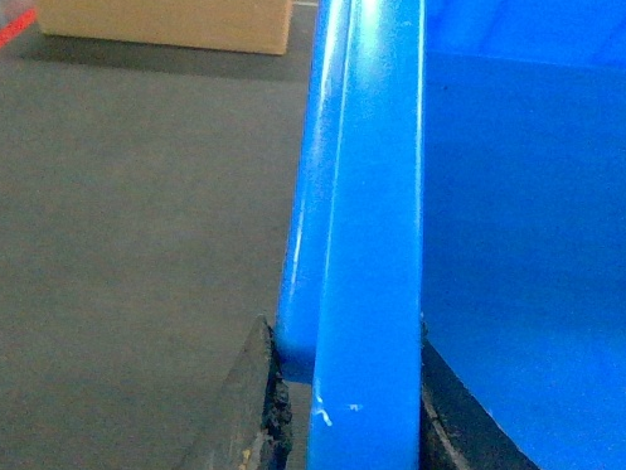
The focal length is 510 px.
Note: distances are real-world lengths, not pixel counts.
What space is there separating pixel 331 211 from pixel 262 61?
98.5 centimetres

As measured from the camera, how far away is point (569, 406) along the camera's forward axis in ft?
0.79

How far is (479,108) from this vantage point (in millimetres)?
293

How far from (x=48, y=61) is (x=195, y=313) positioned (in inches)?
26.64

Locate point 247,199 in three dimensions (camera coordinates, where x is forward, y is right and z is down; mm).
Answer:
(632, -82, -44)

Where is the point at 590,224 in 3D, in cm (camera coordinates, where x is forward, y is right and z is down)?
(27.4, 14.6, -0.5)

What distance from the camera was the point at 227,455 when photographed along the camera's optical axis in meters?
0.07

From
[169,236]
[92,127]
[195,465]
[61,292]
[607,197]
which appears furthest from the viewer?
[92,127]

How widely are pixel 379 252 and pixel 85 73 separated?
3.047 feet

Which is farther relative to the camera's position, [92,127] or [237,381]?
[92,127]

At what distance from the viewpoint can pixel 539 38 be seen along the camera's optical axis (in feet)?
0.93

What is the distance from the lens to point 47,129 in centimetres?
71.2

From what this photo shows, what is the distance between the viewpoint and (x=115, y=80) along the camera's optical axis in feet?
2.81

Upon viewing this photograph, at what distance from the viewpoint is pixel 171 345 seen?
0.44m

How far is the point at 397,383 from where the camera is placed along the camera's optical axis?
0.07 m

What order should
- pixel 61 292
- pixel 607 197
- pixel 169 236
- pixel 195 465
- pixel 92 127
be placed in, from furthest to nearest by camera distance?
pixel 92 127 → pixel 169 236 → pixel 61 292 → pixel 607 197 → pixel 195 465

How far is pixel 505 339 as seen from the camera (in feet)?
0.82

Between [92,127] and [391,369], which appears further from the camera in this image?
[92,127]

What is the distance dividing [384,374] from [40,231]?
1.856 feet

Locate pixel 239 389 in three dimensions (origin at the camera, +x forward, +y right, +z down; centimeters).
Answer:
(8.3, -1.2, 2.5)

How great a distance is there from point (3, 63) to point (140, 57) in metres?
0.23

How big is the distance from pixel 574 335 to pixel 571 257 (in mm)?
40

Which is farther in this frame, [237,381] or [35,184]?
[35,184]
